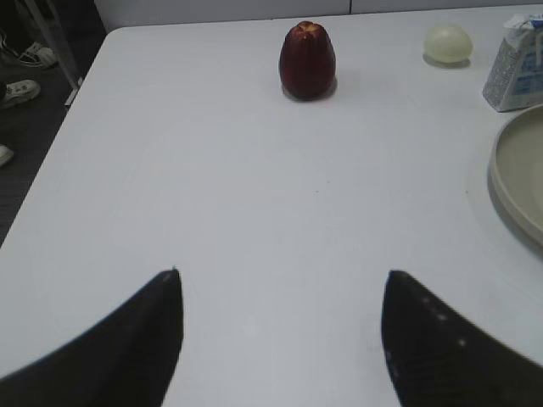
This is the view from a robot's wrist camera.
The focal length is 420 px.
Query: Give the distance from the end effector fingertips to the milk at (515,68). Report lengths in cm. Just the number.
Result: 40.7
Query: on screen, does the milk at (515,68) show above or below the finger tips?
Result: above
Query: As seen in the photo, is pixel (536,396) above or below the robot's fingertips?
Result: below
